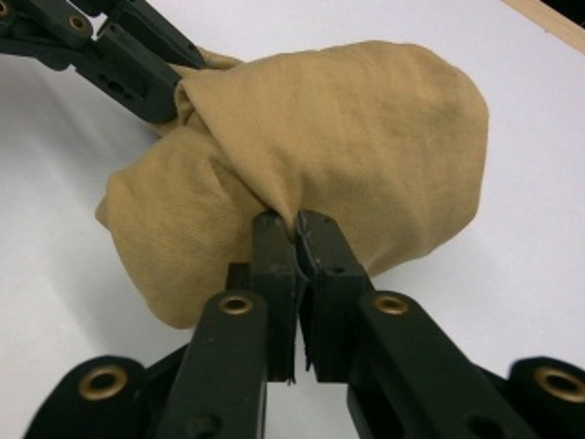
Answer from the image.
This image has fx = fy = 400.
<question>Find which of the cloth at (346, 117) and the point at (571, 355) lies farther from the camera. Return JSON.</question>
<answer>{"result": "point at (571, 355)"}</answer>
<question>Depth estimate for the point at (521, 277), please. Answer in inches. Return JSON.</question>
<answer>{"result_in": 7.4}</answer>
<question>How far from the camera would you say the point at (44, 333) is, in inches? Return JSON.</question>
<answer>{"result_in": 4.9}</answer>
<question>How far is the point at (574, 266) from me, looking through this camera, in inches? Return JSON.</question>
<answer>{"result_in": 7.9}</answer>
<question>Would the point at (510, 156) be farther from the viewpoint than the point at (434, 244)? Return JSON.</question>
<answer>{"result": true}</answer>
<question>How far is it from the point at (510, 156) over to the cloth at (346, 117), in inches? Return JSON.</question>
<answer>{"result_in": 6.2}</answer>
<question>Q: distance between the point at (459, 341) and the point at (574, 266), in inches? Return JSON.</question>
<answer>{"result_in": 3.2}</answer>
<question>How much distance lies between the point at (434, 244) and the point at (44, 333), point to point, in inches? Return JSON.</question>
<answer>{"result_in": 5.1}</answer>
